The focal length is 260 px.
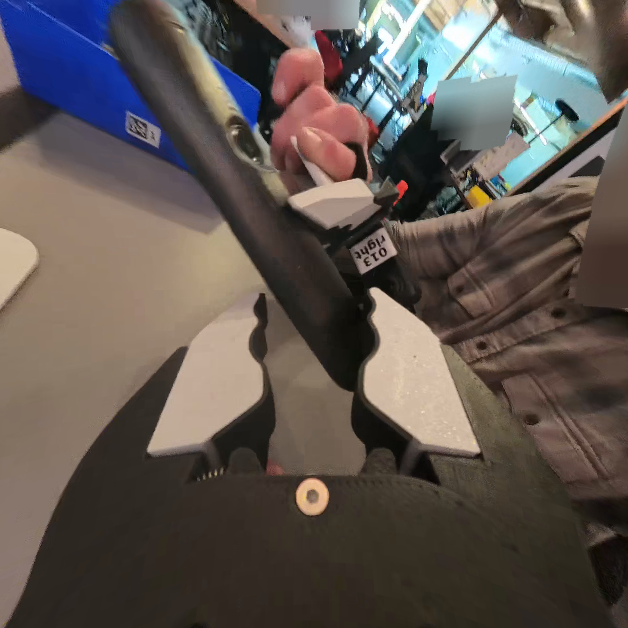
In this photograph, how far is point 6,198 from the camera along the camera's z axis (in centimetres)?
26.0

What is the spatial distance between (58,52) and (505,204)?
611 millimetres

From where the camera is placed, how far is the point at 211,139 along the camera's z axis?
0.104 meters

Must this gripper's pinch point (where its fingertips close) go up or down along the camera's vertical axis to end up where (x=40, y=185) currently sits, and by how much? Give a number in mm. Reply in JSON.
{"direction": "up", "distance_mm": 129}

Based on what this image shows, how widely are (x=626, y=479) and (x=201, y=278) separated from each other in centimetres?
47.1

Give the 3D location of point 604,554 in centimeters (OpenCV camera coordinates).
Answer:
(28.8, 23.9, 26.1)

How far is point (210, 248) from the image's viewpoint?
0.372 metres

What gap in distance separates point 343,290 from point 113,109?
0.447 metres

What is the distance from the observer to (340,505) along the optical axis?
0.048 metres

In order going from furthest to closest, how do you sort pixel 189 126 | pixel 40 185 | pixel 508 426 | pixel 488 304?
1. pixel 488 304
2. pixel 40 185
3. pixel 189 126
4. pixel 508 426

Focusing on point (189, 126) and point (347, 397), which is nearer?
point (189, 126)

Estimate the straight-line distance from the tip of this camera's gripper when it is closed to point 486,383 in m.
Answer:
0.314

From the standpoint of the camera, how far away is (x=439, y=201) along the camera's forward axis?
325.1cm

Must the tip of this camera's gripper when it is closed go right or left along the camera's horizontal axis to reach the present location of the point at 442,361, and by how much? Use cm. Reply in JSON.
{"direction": "right", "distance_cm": 4.0}

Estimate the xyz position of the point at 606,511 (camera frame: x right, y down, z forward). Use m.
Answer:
(0.272, 0.183, 0.244)

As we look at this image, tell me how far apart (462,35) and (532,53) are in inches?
48.52

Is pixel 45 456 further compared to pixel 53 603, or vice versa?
pixel 45 456

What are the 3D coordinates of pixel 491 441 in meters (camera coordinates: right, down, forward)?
(0.042, 0.030, 0.062)

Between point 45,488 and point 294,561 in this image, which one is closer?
point 294,561

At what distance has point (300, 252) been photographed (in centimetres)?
11.3

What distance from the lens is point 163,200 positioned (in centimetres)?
37.0

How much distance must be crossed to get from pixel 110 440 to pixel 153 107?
0.397 feet

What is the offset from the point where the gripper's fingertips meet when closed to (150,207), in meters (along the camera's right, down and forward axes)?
(-0.219, -0.132, 0.209)

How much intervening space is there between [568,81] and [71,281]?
6.655m

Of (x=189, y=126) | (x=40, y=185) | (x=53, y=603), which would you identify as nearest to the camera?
(x=53, y=603)

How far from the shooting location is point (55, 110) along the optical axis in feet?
1.138

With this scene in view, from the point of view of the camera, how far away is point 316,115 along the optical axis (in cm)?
16.0
